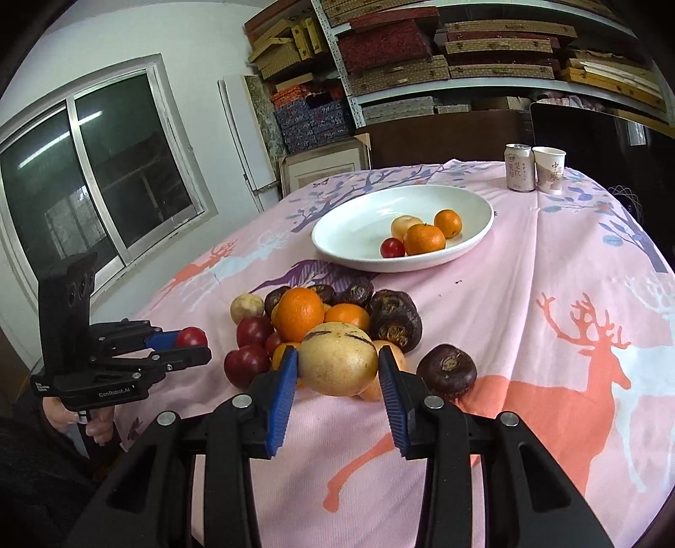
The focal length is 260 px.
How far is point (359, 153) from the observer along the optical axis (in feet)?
4.151

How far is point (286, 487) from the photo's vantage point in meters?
0.124

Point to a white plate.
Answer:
(338, 249)

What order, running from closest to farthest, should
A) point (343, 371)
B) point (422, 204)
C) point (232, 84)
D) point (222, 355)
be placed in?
point (343, 371) < point (222, 355) < point (422, 204) < point (232, 84)

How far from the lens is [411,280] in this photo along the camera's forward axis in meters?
0.274

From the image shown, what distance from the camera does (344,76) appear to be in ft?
3.502

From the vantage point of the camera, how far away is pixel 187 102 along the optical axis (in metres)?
1.013

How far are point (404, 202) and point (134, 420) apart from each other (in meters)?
0.505

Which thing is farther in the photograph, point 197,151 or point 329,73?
point 329,73

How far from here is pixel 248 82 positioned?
48.73 inches

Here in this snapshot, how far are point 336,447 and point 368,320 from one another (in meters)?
0.106

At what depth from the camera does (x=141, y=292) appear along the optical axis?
1050 millimetres

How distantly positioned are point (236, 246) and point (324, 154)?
1125 millimetres

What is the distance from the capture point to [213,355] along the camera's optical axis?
260 millimetres

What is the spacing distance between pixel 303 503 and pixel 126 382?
0.136m

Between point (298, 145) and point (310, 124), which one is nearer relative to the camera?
point (310, 124)

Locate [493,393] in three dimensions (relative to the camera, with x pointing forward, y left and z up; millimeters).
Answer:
(140, -102, -70)

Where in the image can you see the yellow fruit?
[338,365]

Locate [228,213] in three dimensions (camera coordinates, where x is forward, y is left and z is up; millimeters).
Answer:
(1421, 667, 442)
